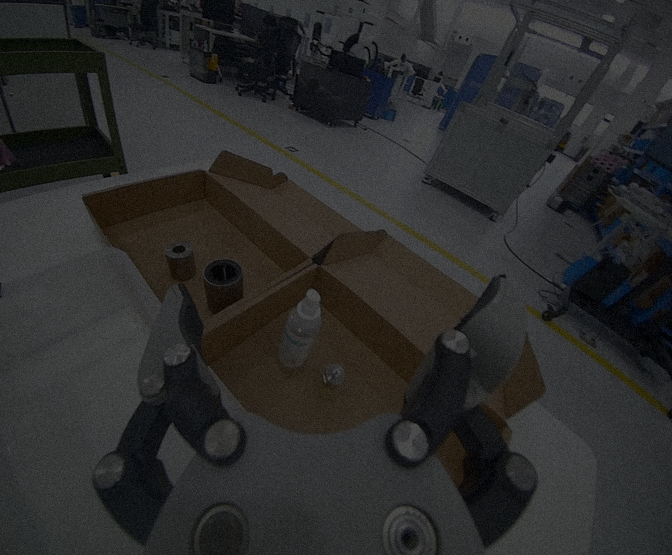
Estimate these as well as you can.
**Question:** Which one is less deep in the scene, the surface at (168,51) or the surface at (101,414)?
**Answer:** The closer one is the surface at (101,414).

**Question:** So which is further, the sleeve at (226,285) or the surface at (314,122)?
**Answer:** Looks like the surface at (314,122).

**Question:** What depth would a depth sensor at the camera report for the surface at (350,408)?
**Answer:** I'd estimate 32 cm.

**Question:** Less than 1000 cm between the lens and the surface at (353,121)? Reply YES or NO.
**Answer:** YES

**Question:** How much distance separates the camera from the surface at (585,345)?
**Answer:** That's 134 cm.

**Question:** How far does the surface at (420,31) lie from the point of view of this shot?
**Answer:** Estimated at 381 cm.

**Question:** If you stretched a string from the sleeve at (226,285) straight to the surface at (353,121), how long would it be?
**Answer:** It comes to 438 cm.

